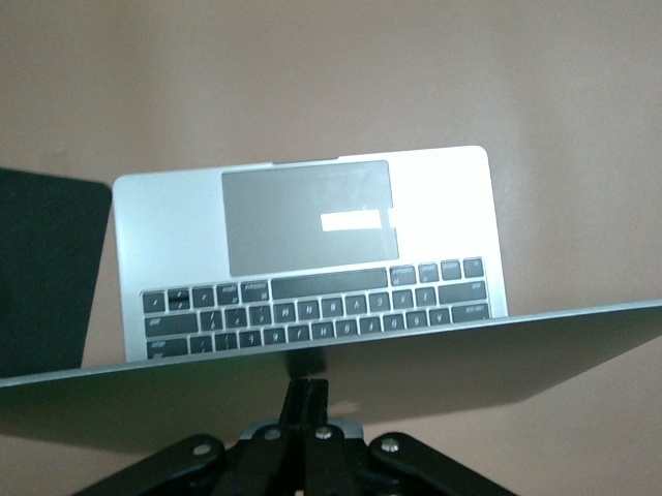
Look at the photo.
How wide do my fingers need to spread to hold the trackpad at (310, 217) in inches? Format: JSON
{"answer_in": 3.3}
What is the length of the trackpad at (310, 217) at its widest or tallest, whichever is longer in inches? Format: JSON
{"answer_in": 5.2}
